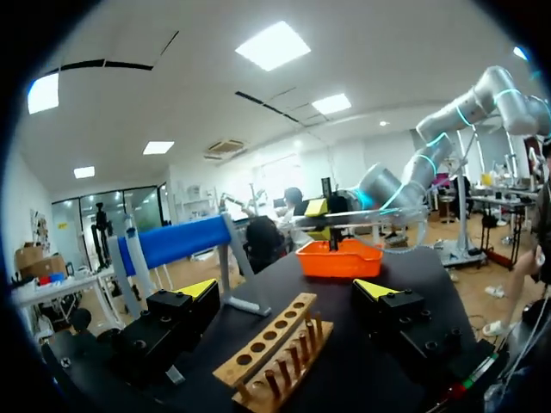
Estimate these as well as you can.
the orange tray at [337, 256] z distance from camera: 0.5 m.
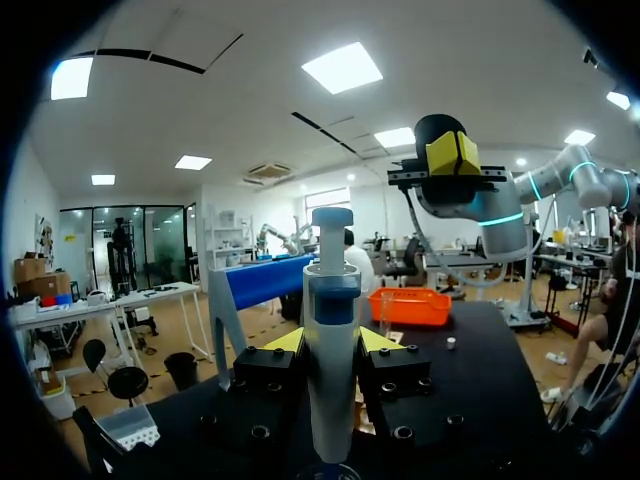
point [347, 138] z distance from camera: 3.1 m.
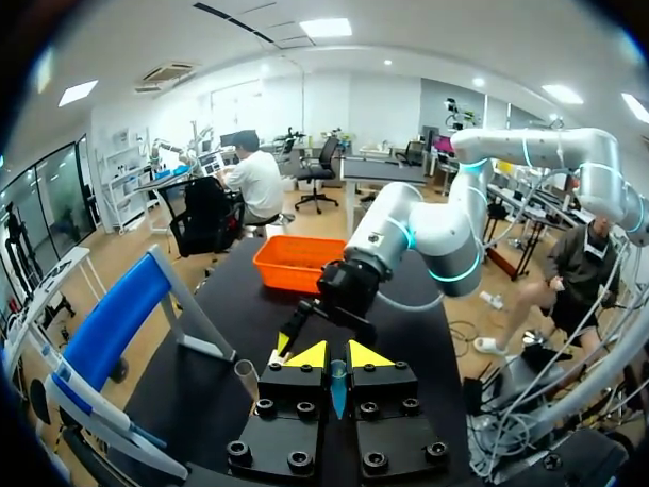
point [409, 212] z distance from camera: 0.4 m.
